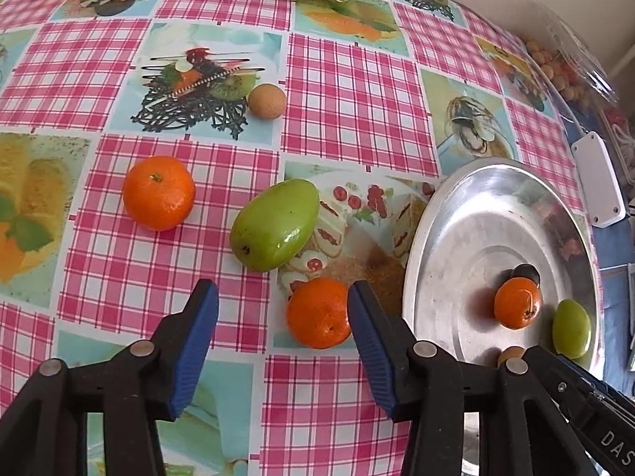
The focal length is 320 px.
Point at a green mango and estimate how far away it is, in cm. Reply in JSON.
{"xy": [275, 224], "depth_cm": 15.7}
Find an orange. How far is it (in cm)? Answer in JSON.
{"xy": [316, 312], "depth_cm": 14.7}
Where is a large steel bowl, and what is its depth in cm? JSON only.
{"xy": [491, 216], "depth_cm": 22.0}
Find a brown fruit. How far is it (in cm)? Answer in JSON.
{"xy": [266, 100], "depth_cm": 20.3}
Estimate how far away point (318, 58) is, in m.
0.251
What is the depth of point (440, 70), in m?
0.277
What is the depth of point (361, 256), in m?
0.193
